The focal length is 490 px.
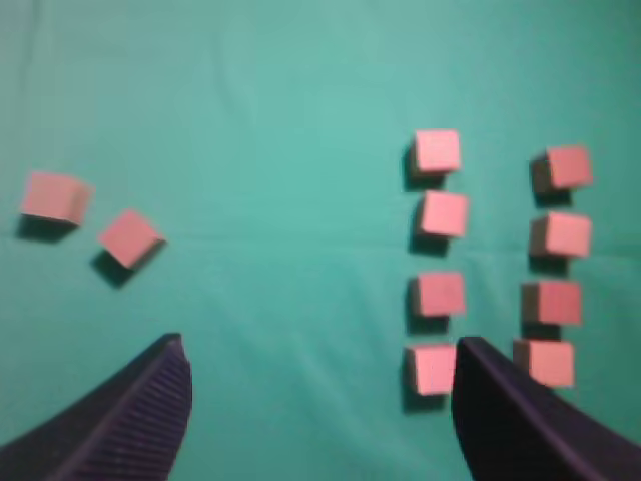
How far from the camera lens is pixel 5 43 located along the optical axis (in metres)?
0.374

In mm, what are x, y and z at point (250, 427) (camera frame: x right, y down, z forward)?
(-50, 144, 346)

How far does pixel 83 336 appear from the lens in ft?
1.133

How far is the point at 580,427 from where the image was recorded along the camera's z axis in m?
0.079

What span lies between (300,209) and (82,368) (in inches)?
7.40

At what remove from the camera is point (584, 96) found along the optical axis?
1.327ft

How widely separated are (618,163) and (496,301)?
152mm

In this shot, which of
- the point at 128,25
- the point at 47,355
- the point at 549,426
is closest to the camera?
the point at 549,426

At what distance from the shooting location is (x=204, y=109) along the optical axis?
379 millimetres

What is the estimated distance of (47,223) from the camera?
1.172 feet

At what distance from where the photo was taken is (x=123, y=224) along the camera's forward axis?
0.335 m

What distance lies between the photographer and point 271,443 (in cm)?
34.6

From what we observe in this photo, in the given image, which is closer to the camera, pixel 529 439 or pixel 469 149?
pixel 529 439

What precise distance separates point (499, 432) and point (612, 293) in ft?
1.130

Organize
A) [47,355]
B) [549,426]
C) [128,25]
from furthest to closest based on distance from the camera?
[128,25] > [47,355] > [549,426]

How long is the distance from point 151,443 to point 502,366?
7.1 cm

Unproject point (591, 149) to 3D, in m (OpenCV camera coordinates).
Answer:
(0.215, -0.058, 0.397)

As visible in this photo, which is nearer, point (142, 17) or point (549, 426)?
point (549, 426)

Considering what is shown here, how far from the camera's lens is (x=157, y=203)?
0.364 metres

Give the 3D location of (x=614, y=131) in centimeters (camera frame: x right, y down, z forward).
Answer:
(23.6, -7.3, 40.1)

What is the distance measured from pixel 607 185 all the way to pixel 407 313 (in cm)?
19.1

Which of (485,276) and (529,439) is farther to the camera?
(485,276)

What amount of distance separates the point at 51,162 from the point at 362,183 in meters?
0.230
